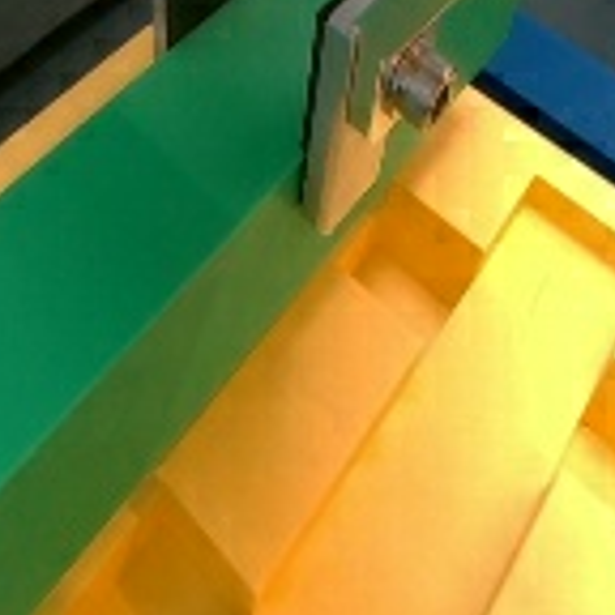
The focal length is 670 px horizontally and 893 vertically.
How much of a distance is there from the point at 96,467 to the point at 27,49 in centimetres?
22.9

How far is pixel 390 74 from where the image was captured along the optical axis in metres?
0.111

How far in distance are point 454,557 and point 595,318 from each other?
7.6cm

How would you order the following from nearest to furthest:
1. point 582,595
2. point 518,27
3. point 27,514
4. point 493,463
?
point 27,514 → point 582,595 → point 493,463 → point 518,27

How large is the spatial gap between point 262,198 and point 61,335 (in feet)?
0.140

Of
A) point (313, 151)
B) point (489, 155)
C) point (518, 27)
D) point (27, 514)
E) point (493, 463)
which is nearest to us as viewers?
point (27, 514)

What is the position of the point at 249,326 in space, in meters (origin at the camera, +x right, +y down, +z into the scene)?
(-0.013, 0.003, 0.148)

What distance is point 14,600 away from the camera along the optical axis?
113mm

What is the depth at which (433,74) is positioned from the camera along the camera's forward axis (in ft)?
0.355

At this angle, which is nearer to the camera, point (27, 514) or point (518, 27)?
point (27, 514)

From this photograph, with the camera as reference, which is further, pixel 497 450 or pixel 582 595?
pixel 497 450

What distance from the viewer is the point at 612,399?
0.660 feet

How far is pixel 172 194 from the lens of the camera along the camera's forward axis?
125 mm

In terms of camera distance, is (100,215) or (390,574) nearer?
(100,215)

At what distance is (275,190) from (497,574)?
3.72 inches

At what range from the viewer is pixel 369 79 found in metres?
0.111

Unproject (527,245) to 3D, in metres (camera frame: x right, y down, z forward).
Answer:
(0.069, -0.015, 0.222)

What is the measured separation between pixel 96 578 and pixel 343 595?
2.37 inches

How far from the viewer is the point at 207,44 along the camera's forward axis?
144mm

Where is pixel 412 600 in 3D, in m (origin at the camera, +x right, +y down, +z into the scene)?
(0.024, 0.052, 0.168)

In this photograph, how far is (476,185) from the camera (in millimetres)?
218

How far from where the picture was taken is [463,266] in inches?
8.42

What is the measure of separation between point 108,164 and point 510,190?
138 mm
